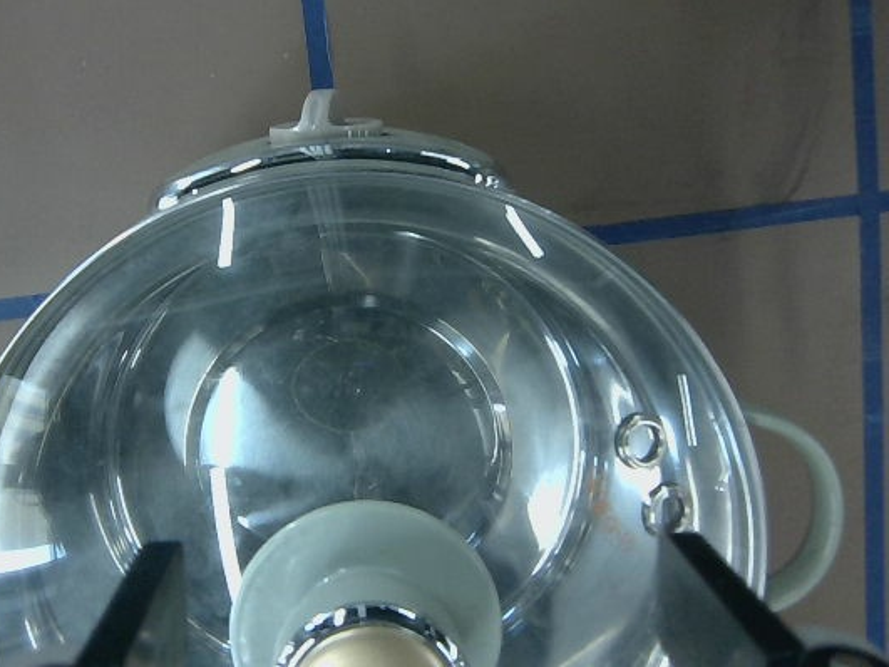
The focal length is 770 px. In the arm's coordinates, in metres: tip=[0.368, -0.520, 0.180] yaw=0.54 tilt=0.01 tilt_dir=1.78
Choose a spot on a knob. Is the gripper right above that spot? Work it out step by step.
Knob: pixel (370, 639)
Spot straight below the gripper: (390, 402)
Error right in the picture ≈ -0.009 m
Error up in the picture ≈ -0.023 m
Picture right, in the arm's axes = (cos(yaw), sin(yaw)) = (cos(0.54), sin(0.54)) = (0.858, 0.514)
Picture up, in the arm's axes = (-sin(yaw), cos(yaw)) = (-0.514, 0.858)
Move = error right × picture right + error up × picture up = -0.009 × (0.858, 0.514) + (-0.023) × (-0.514, 0.858) = (0.004, -0.024) m
Target = tip + move = (0.368, -0.520) + (0.004, -0.024) = (0.372, -0.544) m
Length of the move = √(0.004² + (-0.024)²) = 0.024 m
Lined up (within 0.02 m)? 0.024 ≥ 0.02, so no
